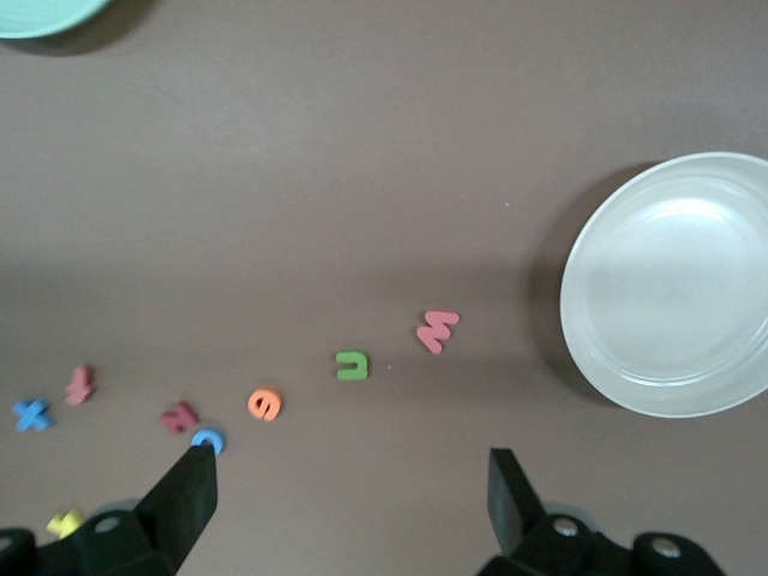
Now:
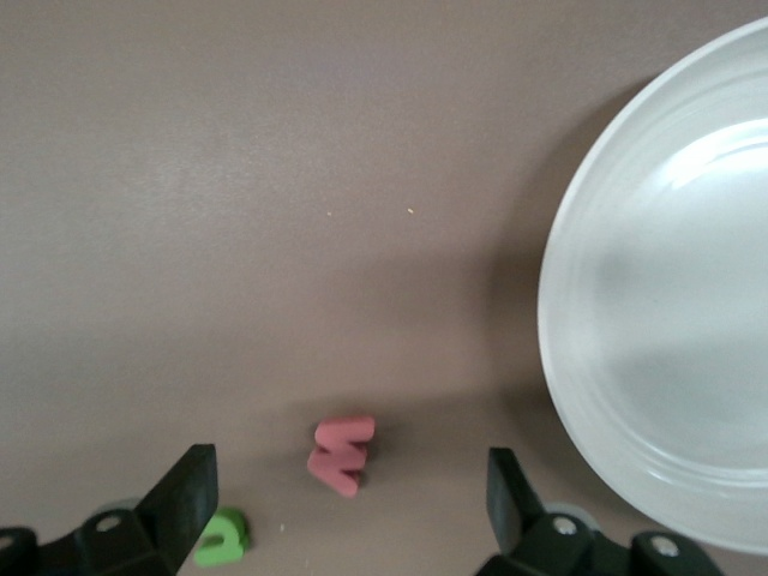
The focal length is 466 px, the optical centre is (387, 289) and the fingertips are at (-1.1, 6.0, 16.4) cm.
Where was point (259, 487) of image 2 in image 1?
[382, 341]
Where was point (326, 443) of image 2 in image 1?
[431, 321]
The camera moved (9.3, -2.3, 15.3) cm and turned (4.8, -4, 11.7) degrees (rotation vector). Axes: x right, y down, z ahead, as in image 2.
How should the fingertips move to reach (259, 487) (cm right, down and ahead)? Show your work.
Same point in image 1: (382, 341)
Lens distortion: small
Corrected for the turn = (382, 341) rotated by (-4.8, 4, -11.7) degrees = (429, 378)
Parallax in x = 429 − 259 = 170 px
Pixels from centre = 429 − 387 = 42 px
Depth = (focal length × move right − pixels from centre × move ahead) / parallax = (466 × 9.3 − 42 × 15.3) / 170 = (4333.8 − 642.6) / 170 = 3691.2 / 170 = 21.7 cm
Right of the camera = (x − centre x) × depth / focal length = (259 − 387) × 21.7 / 466 = -6.0 cm
Down from the camera = (y − centre y) × depth / focal length = (487 − 289) × 21.7 / 466 = 9.2 cm
From the fingertips = (right, down, depth) − fingertips = (-6.0, 9.2, 21.7) − (-1.1, 6.0, 16.4) = (-4.9, 3.2, 5.3) cm
Would closing now pinch that exact spot? no
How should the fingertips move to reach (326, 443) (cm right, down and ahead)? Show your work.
Same point in image 1: (431, 321)
Lens distortion: small
Corrected for the turn = (431, 321) rotated by (-4.8, 4, -11.7) degrees = (474, 348)
Parallax in x = 474 − 326 = 148 px
Pixels from centre = 474 − 387 = 87 px
Depth = (focal length × move right − pixels from centre × move ahead) / parallax = (466 × 9.3 − 87 × 15.3) / 148 = (4333.8 − 1331.1) / 148 = 3002.7 / 148 = 20.3 cm
Right of the camera = (x − centre x) × depth / focal length = (326 − 387) × 20.3 / 466 = -2.7 cm
Down from the camera = (y − centre y) × depth / focal length = (443 − 289) × 20.3 / 466 = 6.7 cm
From the fingertips = (right, down, depth) − fingertips = (-2.7, 6.7, 20.3) − (-1.1, 6.0, 16.4) = (-1.6, 0.7, 3.9) cm
Would closing now pinch that exact spot? no
